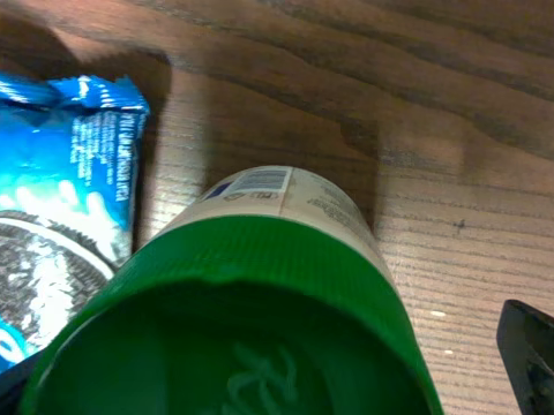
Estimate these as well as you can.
How far up or down in the gripper frame must the TCP shift to be aligned with the blue Oreo pack at pixel (38,138) in m? Count down as positive. Answer: -0.05
Does the blue Oreo pack at pixel (38,138) lie left or right of the jaws? Answer: left
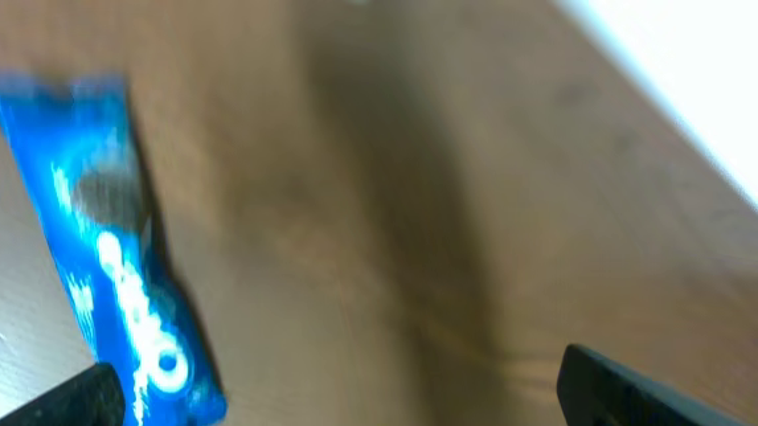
How far up or down in the gripper frame must the TCP shift to be aligned with the blue OREO pack at pixel (65,126) in m? Use signs: + is down. Answer: -0.03
Does the blue OREO pack at pixel (65,126) lie left or right of the jaws? Answer: left
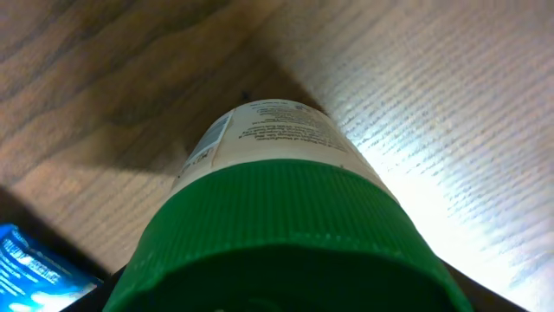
How far up or down in the gripper frame must the TCP shift to be aligned with the green lid at pixel (281,237) in m? Use signs: + is down. Answer: -0.04
Does the blue OREO pack at pixel (43,284) lie left or right of the jaws? Answer: left
